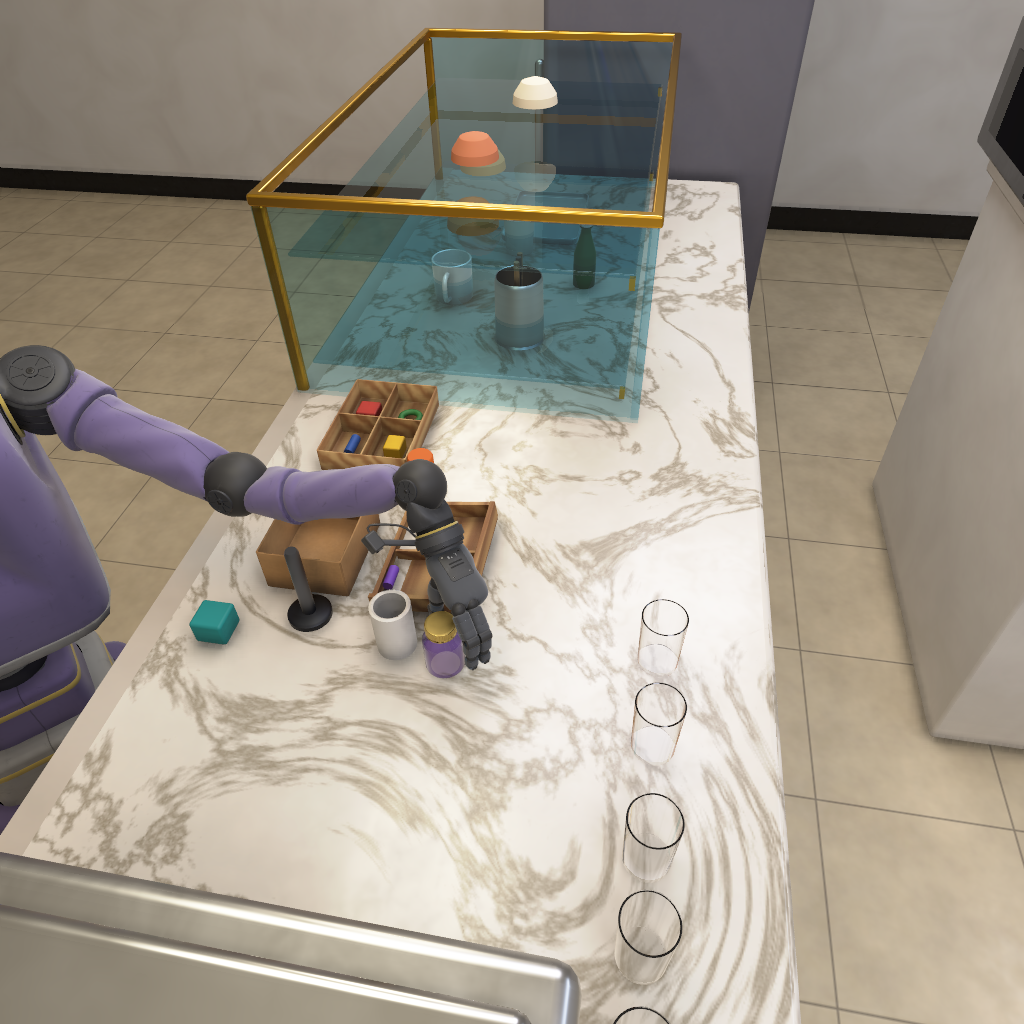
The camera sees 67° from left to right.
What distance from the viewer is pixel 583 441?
55.48 inches

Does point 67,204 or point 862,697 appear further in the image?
point 67,204

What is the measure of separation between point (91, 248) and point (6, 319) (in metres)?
0.758

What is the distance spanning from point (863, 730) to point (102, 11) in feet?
16.014

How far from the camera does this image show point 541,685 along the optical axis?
3.400 ft

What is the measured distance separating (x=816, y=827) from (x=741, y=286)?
1.291m

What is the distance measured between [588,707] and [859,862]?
1182mm

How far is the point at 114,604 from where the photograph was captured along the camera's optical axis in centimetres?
239.4

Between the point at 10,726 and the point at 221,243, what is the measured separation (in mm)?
3478

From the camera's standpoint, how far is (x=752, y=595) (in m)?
1.140

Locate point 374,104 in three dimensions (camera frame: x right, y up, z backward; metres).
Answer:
(-0.735, 2.178, -4.152)

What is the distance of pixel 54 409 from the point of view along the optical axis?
3.484ft

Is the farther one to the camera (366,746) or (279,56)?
(279,56)

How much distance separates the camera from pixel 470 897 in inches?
33.20

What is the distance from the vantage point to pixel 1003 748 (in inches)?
78.11

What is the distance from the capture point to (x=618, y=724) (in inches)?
39.04

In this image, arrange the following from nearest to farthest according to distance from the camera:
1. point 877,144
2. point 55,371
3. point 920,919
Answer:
point 55,371
point 920,919
point 877,144

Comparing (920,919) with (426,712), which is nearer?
(426,712)

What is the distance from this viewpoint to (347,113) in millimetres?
1595

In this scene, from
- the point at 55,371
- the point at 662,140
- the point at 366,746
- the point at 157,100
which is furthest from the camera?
the point at 157,100

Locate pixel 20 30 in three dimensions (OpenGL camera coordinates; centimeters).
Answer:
(-267.0, 261.5, -421.9)

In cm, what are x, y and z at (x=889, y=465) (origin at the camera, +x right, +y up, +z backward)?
(123.7, 15.2, -254.5)

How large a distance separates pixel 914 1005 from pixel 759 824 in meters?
1.081
